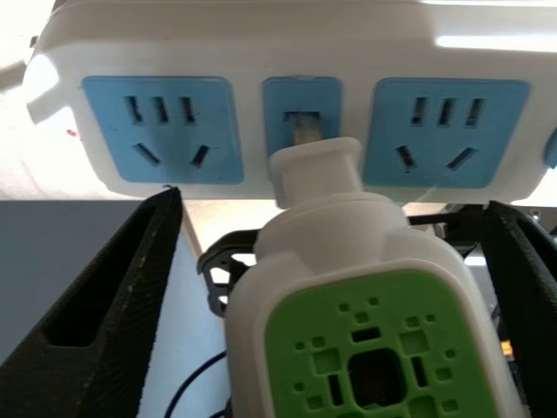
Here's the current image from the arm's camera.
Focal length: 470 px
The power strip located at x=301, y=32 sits 111mm from the camera.
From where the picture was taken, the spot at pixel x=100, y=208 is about 1289mm away.
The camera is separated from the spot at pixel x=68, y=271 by 1185mm.
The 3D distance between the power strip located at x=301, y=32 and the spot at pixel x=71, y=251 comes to 1249mm.
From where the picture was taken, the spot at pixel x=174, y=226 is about 124mm away.
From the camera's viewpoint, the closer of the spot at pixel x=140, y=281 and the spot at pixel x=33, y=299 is the spot at pixel x=140, y=281.
